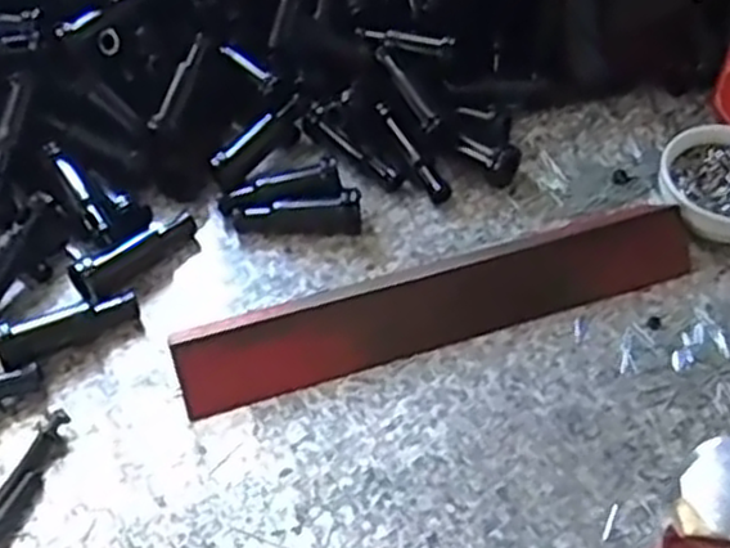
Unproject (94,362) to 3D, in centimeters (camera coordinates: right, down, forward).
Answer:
(-12.8, 4.2, 44.4)

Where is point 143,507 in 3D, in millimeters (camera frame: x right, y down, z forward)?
(-94, 99, 395)

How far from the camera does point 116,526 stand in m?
0.390

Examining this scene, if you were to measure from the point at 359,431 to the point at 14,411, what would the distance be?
0.157 metres

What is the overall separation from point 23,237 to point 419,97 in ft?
0.723

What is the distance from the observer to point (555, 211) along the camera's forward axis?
0.501 meters

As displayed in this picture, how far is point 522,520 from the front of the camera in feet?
1.271

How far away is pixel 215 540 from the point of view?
38.5 centimetres

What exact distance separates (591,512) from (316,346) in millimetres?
146

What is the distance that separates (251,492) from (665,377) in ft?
0.655

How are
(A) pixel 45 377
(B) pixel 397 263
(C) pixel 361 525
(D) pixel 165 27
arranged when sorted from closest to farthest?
1. (C) pixel 361 525
2. (A) pixel 45 377
3. (B) pixel 397 263
4. (D) pixel 165 27

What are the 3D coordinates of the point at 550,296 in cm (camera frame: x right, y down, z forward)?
(9.4, 1.1, 46.2)

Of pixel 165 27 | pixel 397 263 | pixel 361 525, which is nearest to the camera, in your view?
pixel 361 525

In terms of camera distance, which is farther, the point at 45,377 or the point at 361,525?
the point at 45,377

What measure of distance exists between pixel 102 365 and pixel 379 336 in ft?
0.434

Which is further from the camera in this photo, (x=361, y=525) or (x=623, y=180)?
(x=623, y=180)

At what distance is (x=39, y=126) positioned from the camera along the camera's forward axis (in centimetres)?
50.6

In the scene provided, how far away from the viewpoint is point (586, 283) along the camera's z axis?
46.5 cm

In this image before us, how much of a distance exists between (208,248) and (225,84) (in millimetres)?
109

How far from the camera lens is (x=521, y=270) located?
458 mm

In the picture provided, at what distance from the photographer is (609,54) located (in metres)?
0.556

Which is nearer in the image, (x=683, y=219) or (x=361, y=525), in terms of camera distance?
(x=361, y=525)

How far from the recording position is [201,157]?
499mm
